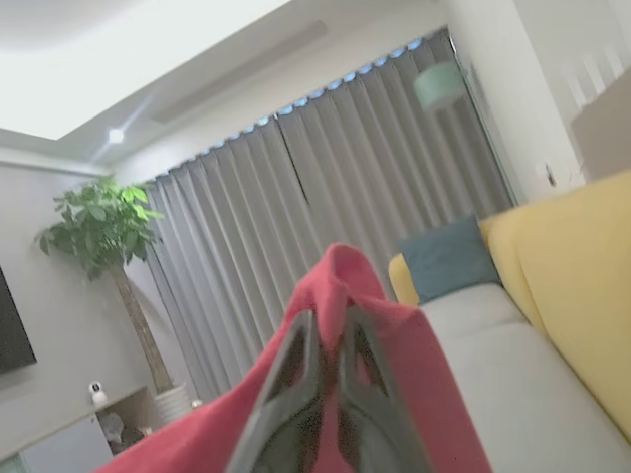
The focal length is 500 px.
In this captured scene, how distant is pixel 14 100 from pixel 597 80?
3.45 meters

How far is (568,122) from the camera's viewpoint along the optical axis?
5.556ft

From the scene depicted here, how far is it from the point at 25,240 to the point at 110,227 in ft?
1.72

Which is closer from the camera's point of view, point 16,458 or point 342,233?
point 16,458

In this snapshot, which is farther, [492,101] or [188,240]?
[188,240]

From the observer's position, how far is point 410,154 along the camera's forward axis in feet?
12.40

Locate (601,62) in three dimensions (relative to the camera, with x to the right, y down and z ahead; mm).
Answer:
(937, -569, 1644)

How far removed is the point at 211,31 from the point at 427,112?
5.275 feet

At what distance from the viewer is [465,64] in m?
3.50

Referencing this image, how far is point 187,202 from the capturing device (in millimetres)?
4273

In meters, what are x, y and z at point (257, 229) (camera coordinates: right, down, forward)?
(-0.472, -0.053, 4.097)

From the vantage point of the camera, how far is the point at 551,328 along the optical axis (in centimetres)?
127.0

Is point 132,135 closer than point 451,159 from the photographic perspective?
No

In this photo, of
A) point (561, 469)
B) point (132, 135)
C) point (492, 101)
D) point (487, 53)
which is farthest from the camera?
point (132, 135)

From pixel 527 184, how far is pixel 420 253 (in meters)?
0.72

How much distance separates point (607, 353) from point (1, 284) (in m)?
3.15

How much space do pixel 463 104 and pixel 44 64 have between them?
2813 millimetres

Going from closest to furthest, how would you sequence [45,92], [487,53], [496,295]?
[496,295]
[487,53]
[45,92]

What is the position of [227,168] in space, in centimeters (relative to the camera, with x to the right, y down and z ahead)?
(-72.3, -55.7, 417.2)

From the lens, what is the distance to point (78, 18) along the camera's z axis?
2.94 metres

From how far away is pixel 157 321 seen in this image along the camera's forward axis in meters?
4.14

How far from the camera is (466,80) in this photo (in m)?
3.67

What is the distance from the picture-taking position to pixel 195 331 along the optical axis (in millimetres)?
4271
